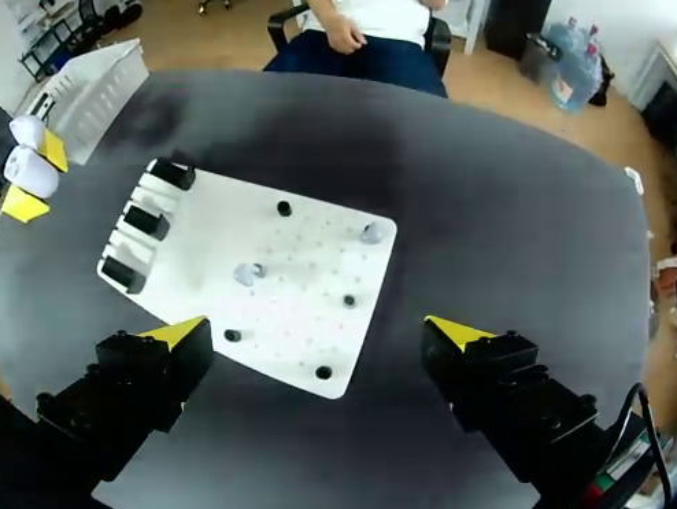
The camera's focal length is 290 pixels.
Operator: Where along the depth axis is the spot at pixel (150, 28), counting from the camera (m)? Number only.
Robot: 1.875
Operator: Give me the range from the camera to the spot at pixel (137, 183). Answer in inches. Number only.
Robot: 11.6
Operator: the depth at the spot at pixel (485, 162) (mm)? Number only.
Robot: 272
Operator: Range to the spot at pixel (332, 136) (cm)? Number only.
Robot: 29.2
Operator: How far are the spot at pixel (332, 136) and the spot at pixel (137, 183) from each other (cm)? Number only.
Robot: 25.1
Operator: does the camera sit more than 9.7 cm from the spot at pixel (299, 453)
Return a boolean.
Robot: true
